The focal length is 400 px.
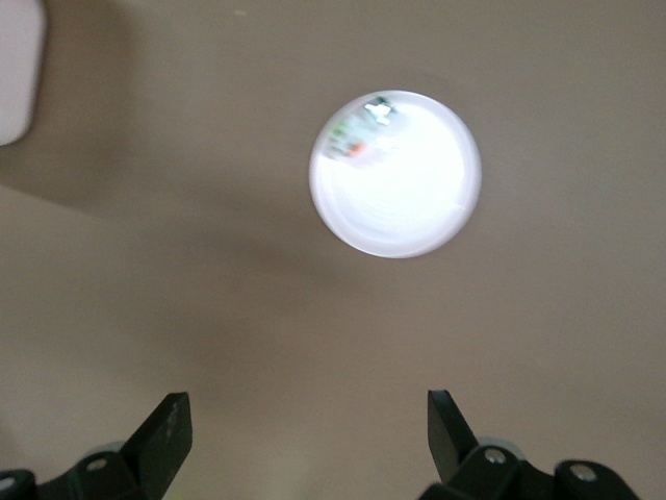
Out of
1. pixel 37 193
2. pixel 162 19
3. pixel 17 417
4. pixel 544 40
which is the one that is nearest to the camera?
pixel 544 40

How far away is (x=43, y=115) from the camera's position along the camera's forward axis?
0.497 metres

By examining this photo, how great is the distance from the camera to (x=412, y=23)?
1.439 ft

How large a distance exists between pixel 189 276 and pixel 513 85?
0.446m

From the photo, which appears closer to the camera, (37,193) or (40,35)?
(40,35)

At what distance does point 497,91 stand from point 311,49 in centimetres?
21.3

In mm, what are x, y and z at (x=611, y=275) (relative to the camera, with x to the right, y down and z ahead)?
(323, 28, 467)

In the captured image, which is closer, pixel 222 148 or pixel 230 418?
pixel 222 148

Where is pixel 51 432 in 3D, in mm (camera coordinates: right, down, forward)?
(-414, 264, 582)

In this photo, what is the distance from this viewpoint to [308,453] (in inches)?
21.58

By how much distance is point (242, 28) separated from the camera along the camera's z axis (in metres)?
0.456

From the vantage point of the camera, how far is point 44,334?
55.3 cm

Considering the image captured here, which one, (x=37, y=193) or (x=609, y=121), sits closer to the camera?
(x=609, y=121)

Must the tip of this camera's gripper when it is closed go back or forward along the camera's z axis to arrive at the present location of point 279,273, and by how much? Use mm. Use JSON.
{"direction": "forward", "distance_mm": 342}

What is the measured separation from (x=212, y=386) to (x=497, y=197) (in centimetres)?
43.8

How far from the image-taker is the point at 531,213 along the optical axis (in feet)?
1.520

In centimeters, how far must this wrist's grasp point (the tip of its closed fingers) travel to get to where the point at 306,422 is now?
41.3

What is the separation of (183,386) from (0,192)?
35.0 cm

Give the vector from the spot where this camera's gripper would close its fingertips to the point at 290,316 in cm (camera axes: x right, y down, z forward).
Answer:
(-4.6, 2.2, 35.1)

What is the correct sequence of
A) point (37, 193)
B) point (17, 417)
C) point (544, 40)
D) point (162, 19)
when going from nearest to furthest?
point (544, 40)
point (162, 19)
point (37, 193)
point (17, 417)

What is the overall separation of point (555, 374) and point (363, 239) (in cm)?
29.1

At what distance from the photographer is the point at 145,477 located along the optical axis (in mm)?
114

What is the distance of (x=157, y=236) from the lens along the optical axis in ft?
1.679

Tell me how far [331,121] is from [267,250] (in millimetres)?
172

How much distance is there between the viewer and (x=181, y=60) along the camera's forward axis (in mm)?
470

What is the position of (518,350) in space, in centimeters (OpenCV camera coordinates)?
(22.6, 12.2, 49.4)

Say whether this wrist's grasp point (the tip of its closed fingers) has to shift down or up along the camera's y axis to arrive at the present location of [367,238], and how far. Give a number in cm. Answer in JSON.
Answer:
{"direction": "up", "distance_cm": 7.6}
